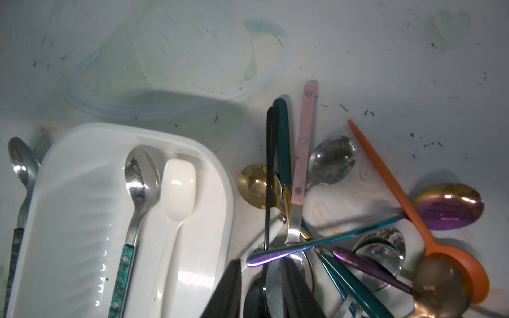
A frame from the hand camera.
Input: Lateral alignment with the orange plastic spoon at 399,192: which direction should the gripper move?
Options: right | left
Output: right
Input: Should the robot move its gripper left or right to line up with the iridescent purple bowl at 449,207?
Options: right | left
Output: right
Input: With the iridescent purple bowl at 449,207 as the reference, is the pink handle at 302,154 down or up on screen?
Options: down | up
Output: up
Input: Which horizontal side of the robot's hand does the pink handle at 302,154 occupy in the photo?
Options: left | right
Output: right
